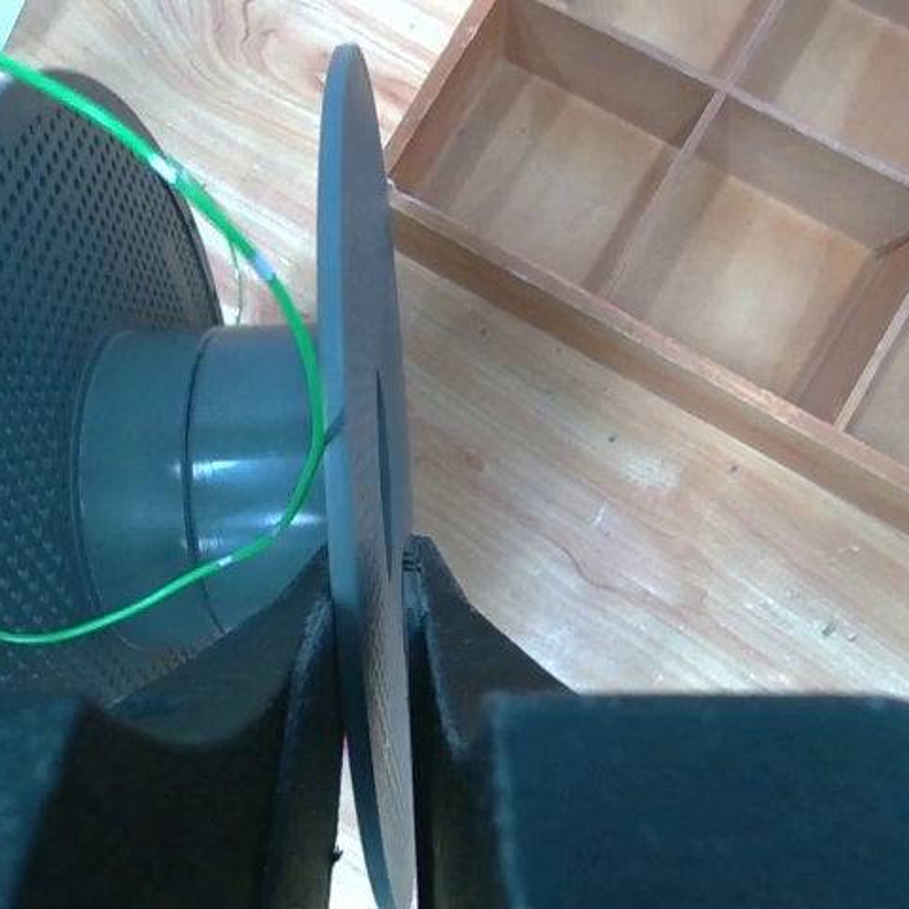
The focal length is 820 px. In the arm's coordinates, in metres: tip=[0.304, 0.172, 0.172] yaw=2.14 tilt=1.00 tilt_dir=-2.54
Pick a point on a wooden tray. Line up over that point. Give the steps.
Wooden tray: pixel (580, 169)
Where the gripper would land: (422, 557)
Offset right in the picture ~ 0.061 m
Offset up in the picture ~ 0.147 m
Picture right, in the arm's axes = (cos(yaw), sin(yaw)) = (cos(2.14), sin(2.14)) = (-0.539, 0.842)
Picture up, in the arm's axes = (-sin(yaw), cos(yaw)) = (-0.842, -0.539)
Move = offset right * picture right + offset up * picture up = 0.061 * (-0.539, 0.842) + 0.147 * (-0.842, -0.539) = (-0.157, -0.028) m
Target = tip + move = (0.304, 0.172) + (-0.157, -0.028) = (0.147, 0.144) m
Distance to move = sqrt((-0.157)**2 + (-0.028)**2) = 0.159 m
Lined up to begin with (within 0.02 m)? 0.159 >= 0.02, so no
